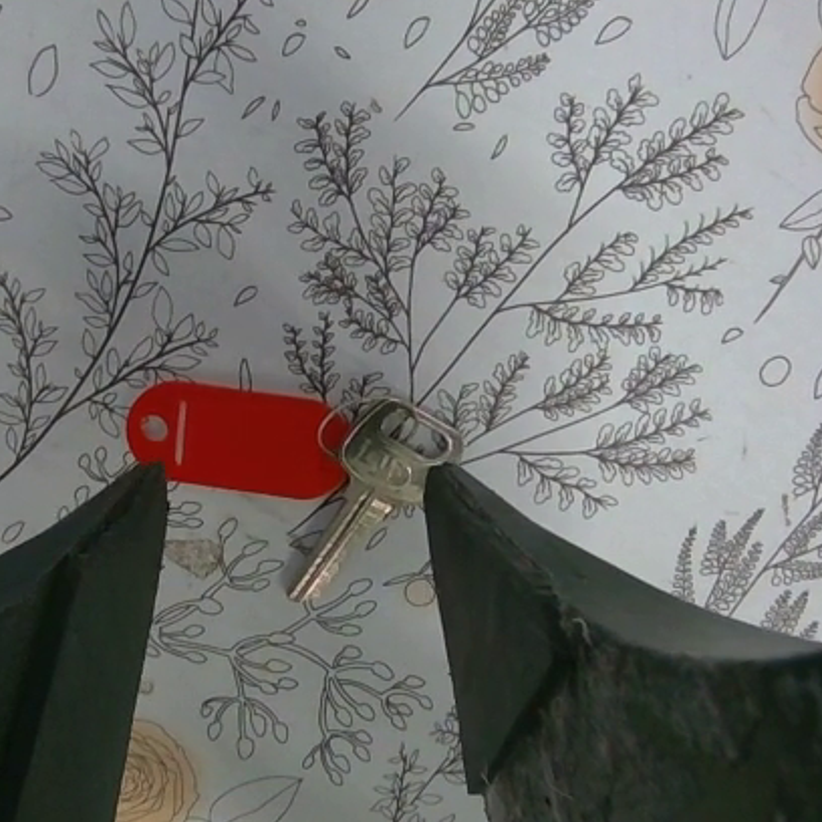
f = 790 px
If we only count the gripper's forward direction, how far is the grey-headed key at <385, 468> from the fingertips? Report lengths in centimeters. 1.2
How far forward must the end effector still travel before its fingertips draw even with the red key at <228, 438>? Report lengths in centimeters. 1.8
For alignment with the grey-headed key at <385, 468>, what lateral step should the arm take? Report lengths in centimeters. right by 1.8
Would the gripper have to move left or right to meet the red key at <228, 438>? left
